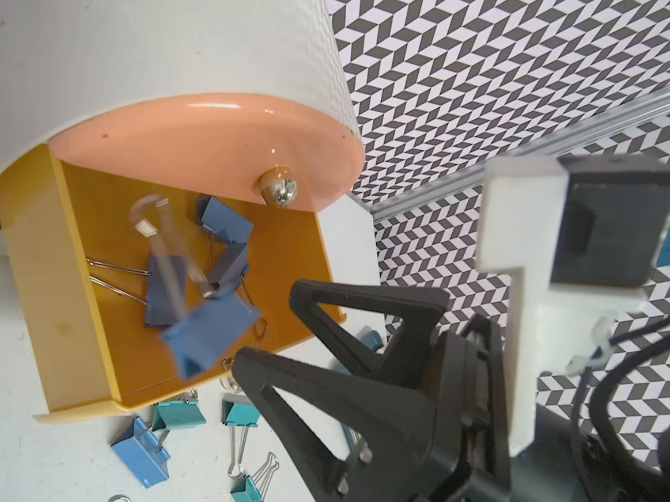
versus the blue binder clip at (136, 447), the yellow drawer at (63, 207) in camera depth: closer
The way the yellow drawer at (63, 207) must go, vertically in the frame, to land at the blue binder clip is down.
With the camera unmoved, the horizontal direction the yellow drawer at (63, 207) must move in to be centred is right.
